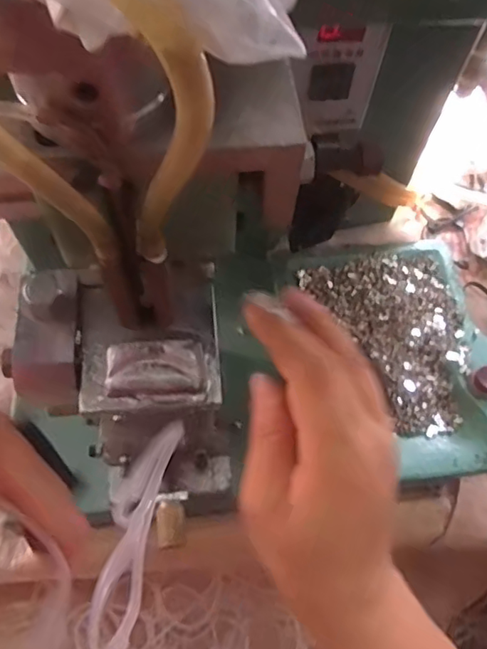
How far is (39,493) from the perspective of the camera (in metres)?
0.192

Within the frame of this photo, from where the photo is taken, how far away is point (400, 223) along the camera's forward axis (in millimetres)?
499

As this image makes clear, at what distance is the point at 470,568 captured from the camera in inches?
31.14

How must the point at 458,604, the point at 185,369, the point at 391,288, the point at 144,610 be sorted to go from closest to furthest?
the point at 185,369
the point at 391,288
the point at 144,610
the point at 458,604

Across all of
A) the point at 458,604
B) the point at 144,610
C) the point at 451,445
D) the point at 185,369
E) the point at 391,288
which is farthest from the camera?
the point at 458,604

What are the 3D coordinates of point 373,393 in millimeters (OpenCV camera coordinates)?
(65, 34, 281)

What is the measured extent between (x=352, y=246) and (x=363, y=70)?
18.6 cm

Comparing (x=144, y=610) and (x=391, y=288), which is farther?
(x=144, y=610)

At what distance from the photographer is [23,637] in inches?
20.23

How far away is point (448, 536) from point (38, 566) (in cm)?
33.9

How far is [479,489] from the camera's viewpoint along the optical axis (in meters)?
0.485

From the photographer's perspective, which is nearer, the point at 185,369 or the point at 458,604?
the point at 185,369

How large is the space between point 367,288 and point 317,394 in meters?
0.237

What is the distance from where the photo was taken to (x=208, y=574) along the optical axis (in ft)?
1.769

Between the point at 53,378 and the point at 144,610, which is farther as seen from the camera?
the point at 144,610

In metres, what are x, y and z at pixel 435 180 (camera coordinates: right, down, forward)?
(0.231, -0.174, 0.667)

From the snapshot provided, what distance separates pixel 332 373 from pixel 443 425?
0.703ft

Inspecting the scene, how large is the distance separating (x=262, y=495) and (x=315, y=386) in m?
0.059

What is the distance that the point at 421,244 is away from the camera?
0.506 metres

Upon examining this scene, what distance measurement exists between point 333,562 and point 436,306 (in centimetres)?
27.4

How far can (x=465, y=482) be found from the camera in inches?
19.01

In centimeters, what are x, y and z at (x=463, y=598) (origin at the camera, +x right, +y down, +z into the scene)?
(31.4, 39.0, 81.1)

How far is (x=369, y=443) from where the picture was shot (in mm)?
260
